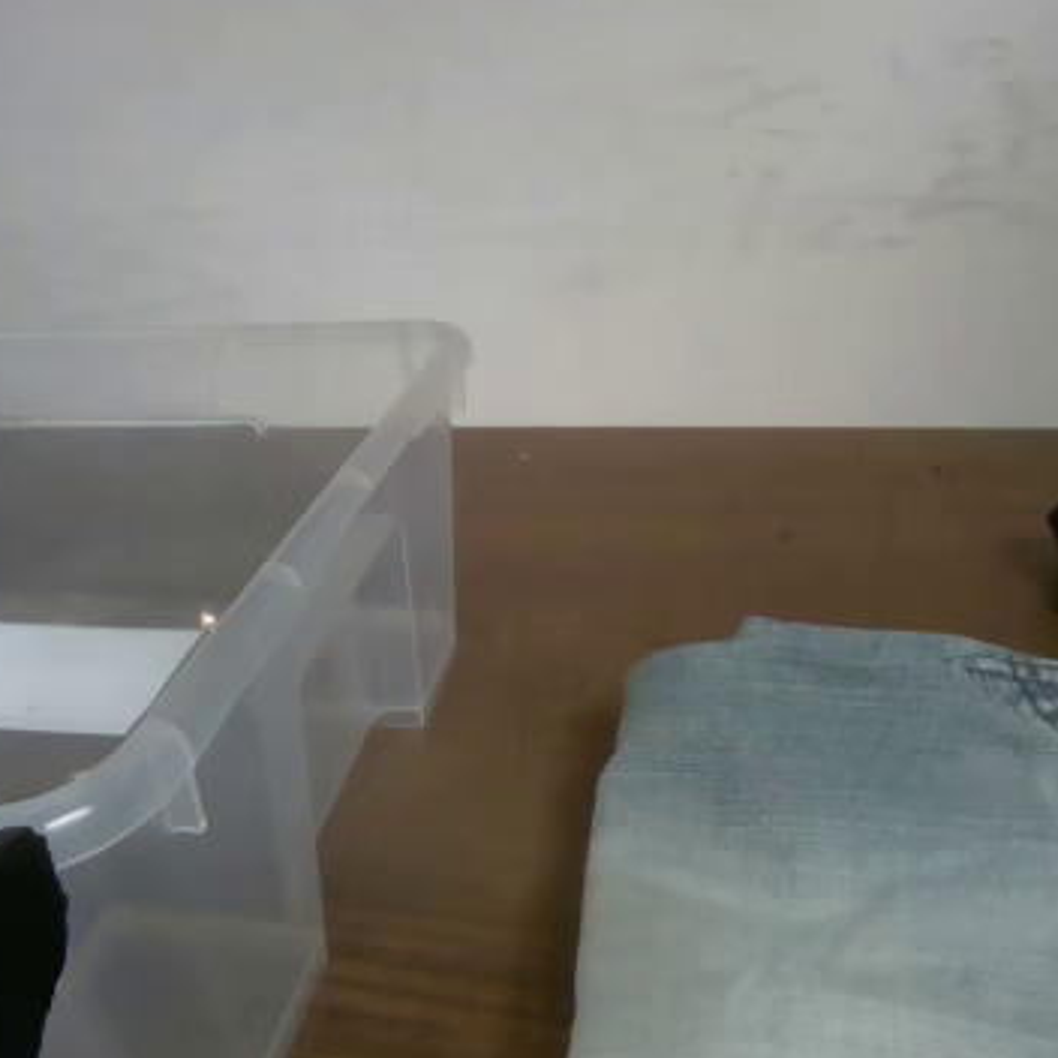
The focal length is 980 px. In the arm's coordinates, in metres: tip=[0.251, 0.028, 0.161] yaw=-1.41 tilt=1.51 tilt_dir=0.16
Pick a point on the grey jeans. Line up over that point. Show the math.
Grey jeans: at (855, 770)
Where the gripper would land: below the image
Offset right in the image ≈ 0.085 m
Offset up in the image ≈ 0.141 m
Image right, in the arm's axes = (cos(yaw), sin(yaw)) = (cos(-1.41), sin(-1.41)) = (0.160, -0.987)
Image up, in the arm's axes = (-sin(yaw), cos(yaw)) = (0.987, 0.160)
Move = offset right · image right + offset up · image up = 0.085 · (0.160, -0.987) + 0.141 · (0.987, 0.160) = (0.153, -0.061) m
Goal = tip + move = (0.251, 0.028) + (0.153, -0.061) = (0.404, -0.033) m
Distance to move = √(0.153² + (-0.061)²) = 0.165 m
Lined up before the move (within 0.02 m)? 0.165 ≥ 0.02, so no
